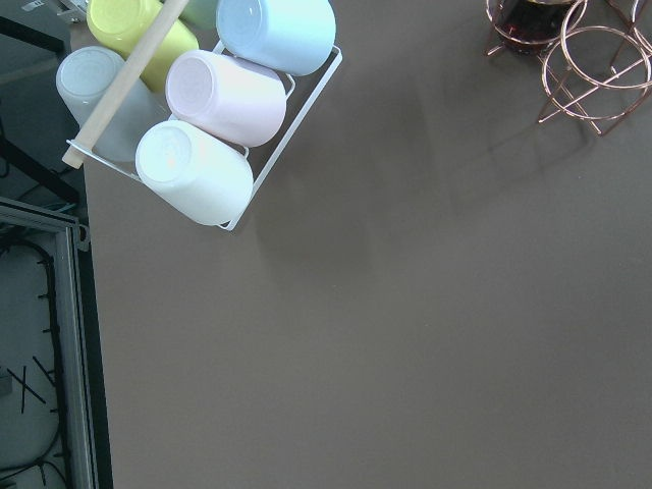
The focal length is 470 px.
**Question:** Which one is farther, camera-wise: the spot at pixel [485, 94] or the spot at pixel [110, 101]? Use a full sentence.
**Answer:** Depth comparison of the spot at pixel [485, 94] and the spot at pixel [110, 101]: the farther is the spot at pixel [485, 94].

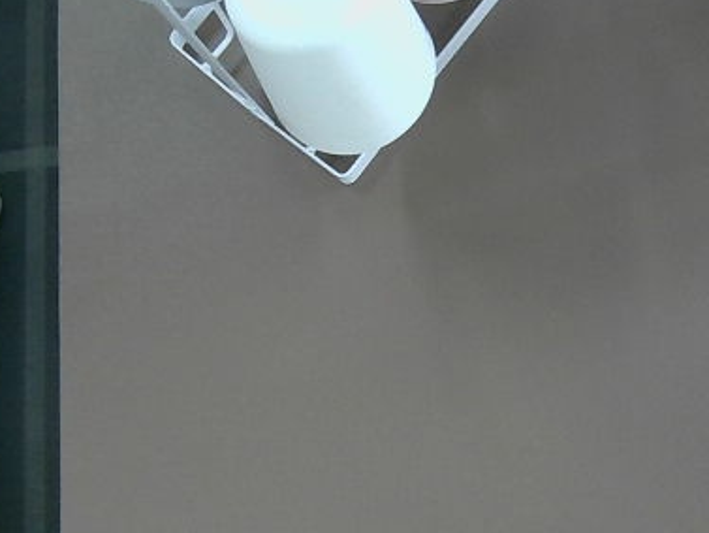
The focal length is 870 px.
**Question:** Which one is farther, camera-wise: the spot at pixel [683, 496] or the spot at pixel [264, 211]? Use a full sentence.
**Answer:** Depth comparison of the spot at pixel [683, 496] and the spot at pixel [264, 211]: the farther is the spot at pixel [264, 211].

